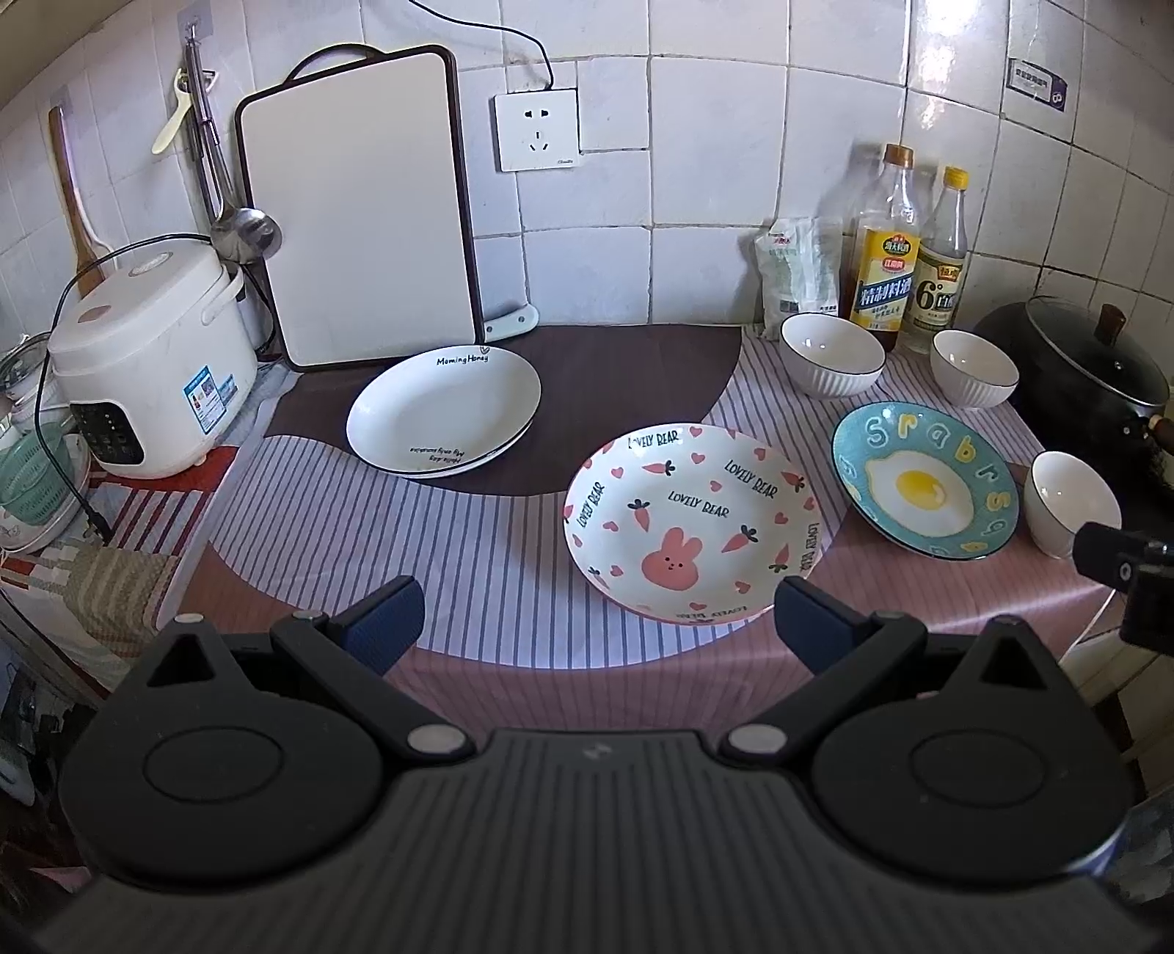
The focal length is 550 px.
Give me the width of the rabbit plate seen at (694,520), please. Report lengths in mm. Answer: 200 mm, roughly.
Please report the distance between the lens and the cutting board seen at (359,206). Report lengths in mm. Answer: It's about 531 mm away.
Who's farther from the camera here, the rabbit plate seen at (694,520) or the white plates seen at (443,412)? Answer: The white plates, I'd say.
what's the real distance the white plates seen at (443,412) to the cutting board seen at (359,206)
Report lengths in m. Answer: About 0.258 m apart.
